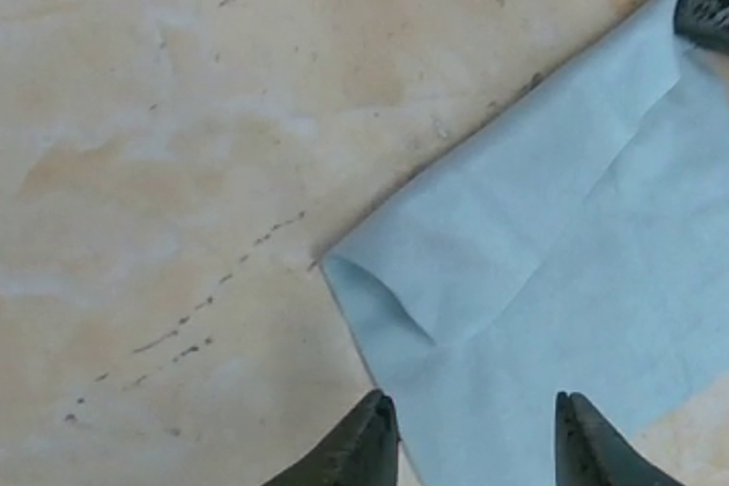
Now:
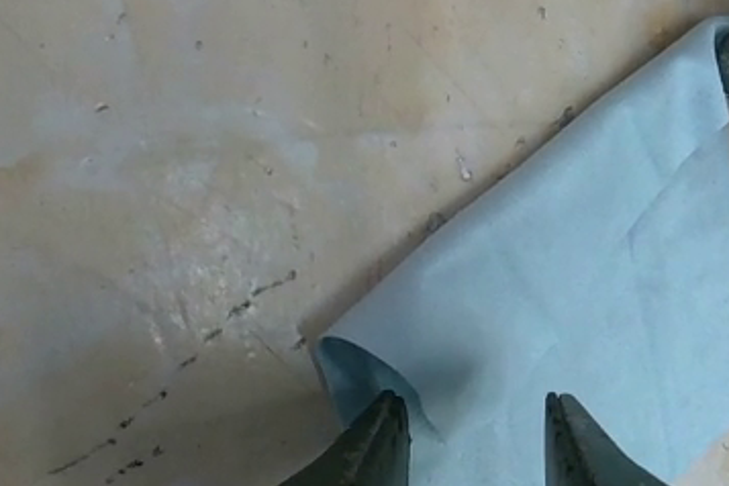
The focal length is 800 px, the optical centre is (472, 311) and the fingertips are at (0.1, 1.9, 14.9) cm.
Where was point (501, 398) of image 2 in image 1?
[493, 311]
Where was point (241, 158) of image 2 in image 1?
[255, 133]
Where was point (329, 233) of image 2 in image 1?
[329, 183]
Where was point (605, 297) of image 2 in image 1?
[591, 227]
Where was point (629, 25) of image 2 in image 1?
[593, 0]
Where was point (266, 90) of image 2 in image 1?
[269, 85]
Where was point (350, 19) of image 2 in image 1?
[330, 27]
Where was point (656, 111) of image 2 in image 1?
[619, 67]
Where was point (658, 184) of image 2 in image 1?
[629, 129]
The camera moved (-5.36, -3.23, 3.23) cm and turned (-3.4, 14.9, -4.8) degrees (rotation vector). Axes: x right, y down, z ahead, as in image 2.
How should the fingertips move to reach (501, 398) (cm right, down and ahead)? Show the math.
In image 1: (493, 311)
Lens distortion: small
Corrected for the turn = (493, 311) rotated by (3.4, -14.9, 4.8) degrees = (283, 255)
Parallax in x = 283 − 501 = -218 px
Pixels from centre = 283 − 472 = -189 px
Depth = (focal length × move right − pixels from centre × move ahead) / parallax = (800 × (-5.36) − (-189) × 3.23) / (-218) = (-4288 − (-610.47)) / (-218) = -3677.53 / (-218) = 16.9 cm
Right of the camera = (x − centre x) × depth / focal length = (501 − 472) × 16.9 / 800 = 0.6 cm
Down from the camera = (y − centre y) × depth / focal length = (398 − 311) × 16.9 / 800 = 1.8 cm
From the fingertips = (right, down, depth) − fingertips = (0.6, 1.8, 16.9) − (0.1, 1.9, 14.9) = (0.5, -0.1, 2.0) cm
Would closing now pinch that exact spot? maybe
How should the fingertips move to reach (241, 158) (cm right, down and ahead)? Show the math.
In image 1: (255, 133)
Lens distortion: small
Corrected for the turn = (255, 133) rotated by (3.4, -14.9, 4.8) degrees = (24, 29)
Parallax in x = 24 − 241 = -217 px
Pixels from centre = 24 − 472 = -448 px
Depth = (focal length × move right − pixels from centre × move ahead) / parallax = (800 × (-5.36) − (-448) × 3.23) / (-217) = (-4288 − (-1447.04)) / (-217) = -2840.96 / (-217) = 13.1 cm
Right of the camera = (x − centre x) × depth / focal length = (241 − 472) × 13.1 / 800 = -3.8 cm
Down from the camera = (y − centre y) × depth / focal length = (158 − 311) × 13.1 / 800 = -2.5 cm
From the fingertips = (right, down, depth) − fingertips = (-3.8, -2.5, 13.1) − (0.1, 1.9, 14.9) = (-3.9, -4.4, -1.8) cm
Would closing now pinch that exact spot? no
